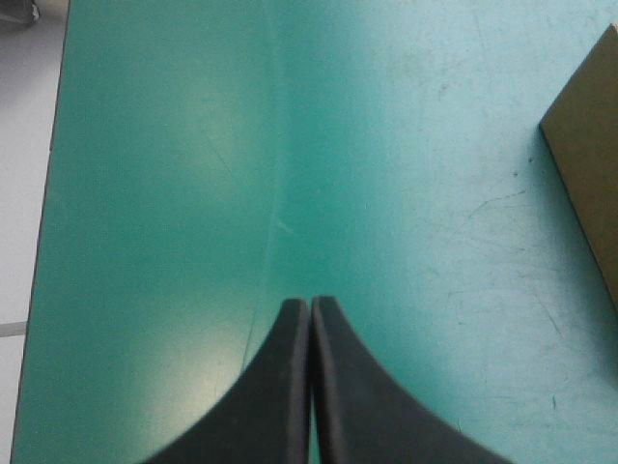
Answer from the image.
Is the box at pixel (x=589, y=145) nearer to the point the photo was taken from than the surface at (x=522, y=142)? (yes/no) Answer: yes
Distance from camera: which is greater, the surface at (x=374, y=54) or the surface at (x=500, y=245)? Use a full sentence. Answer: Looking at the surface at (x=374, y=54) and the surface at (x=500, y=245), the one further back is the surface at (x=374, y=54).
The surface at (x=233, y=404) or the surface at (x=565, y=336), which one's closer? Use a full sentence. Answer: Comparing the surface at (x=565, y=336) and the surface at (x=233, y=404), the smaller distance from the camera belongs to the surface at (x=233, y=404).
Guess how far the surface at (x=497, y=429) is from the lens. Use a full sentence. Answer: The surface at (x=497, y=429) sits 278 mm from the camera.
